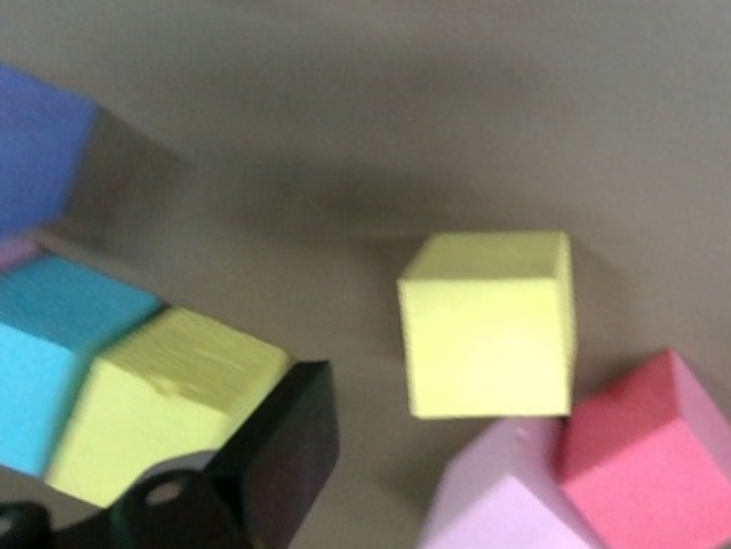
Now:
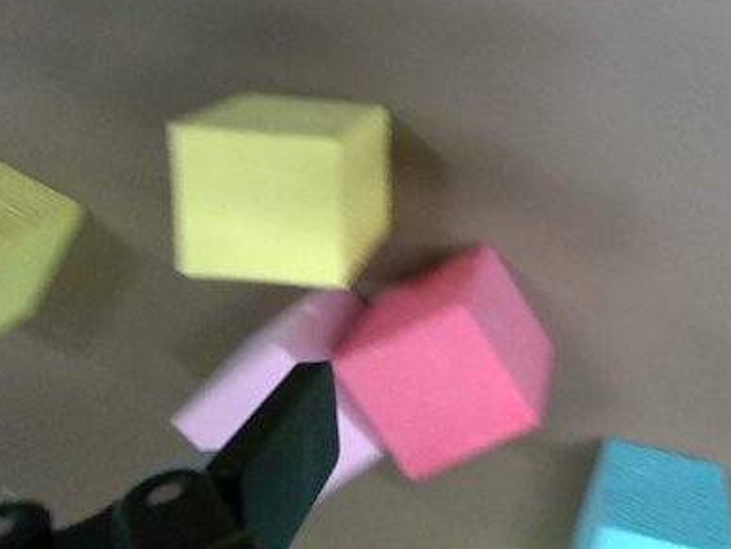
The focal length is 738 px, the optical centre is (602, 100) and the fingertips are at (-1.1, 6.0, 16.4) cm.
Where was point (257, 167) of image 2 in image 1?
[482, 313]
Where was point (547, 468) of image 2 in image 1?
out of view
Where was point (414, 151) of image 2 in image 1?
[591, 266]
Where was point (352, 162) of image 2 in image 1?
[561, 295]
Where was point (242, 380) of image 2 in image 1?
[480, 511]
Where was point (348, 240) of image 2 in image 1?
[566, 369]
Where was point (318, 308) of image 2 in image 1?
[527, 430]
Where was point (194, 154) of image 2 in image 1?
[421, 307]
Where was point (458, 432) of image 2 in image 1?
[686, 538]
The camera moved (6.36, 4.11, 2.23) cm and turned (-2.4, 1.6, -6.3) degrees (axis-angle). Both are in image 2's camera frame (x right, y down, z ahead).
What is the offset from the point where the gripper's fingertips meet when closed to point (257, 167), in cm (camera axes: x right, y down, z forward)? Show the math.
Match in image 1: (482, 313)
Lens distortion: small
Corrected for the turn = (482, 313) rotated by (2.4, -1.6, 6.3) degrees = (441, 266)
Shift in x = 441 - 257 = 184 px
Pixels from centre = 441 - 602 = -161 px
Depth = (focal length * move right - pixels from centre * move ahead) / shift = (738 * 6.36 - (-161) * 2.23) / 184 = (4693.68 - (-359.03)) / 184 = 5052.71 / 184 = 27.5 cm
Right of the camera = (x - centre x) * depth / focal length = (257 - 602) * 27.5 / 738 = -12.9 cm
Down from the camera = (y - centre y) * depth / focal length = (167 - 100) * 27.5 / 738 = 2.5 cm
Offset = (right, down, depth) - fingertips = (-12.9, 2.5, 27.5) - (-1.1, 6.0, 16.4) = (-11.8, -3.5, 11.1) cm
If I closed now, would that point be between the fingertips? no
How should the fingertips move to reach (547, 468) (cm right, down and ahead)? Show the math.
Match in image 1: out of view, so can't triangulate
Depth ~ 36.0 cm
Right of the camera = (x - centre x) * depth / focal length = (547 - 602) * 36.0 / 738 = -2.7 cm
Down from the camera = (y - centre y) * depth / focal length = (468 - 100) * 36.0 / 738 = 18.0 cm
Offset = (right, down, depth) - fingertips = (-2.7, 18.0, 36.0) - (-1.1, 6.0, 16.4) = (-1.6, 12.0, 19.6) cm
If I closed now, would that point be between the fingertips? no
